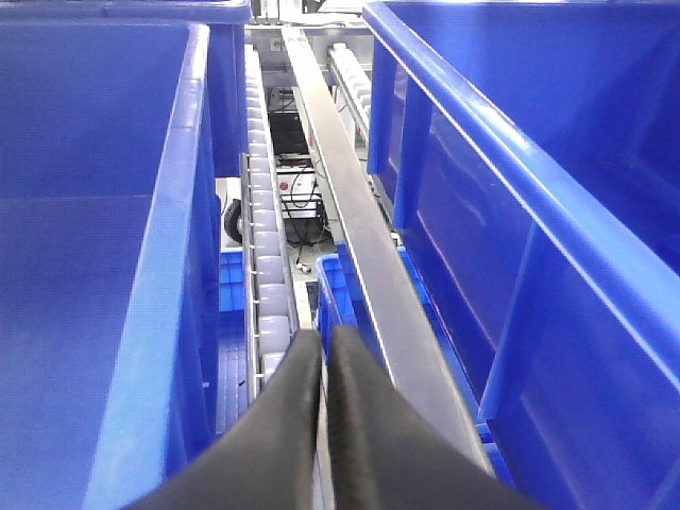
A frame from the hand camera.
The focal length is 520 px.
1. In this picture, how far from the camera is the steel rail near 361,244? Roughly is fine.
About 0.37m.
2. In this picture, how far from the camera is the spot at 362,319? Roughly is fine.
About 0.33m.
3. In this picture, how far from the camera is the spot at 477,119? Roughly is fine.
About 0.26m.
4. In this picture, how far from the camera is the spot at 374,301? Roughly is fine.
About 0.32m.
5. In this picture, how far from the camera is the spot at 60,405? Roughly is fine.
About 0.31m.
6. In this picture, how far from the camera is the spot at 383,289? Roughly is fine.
About 0.33m.
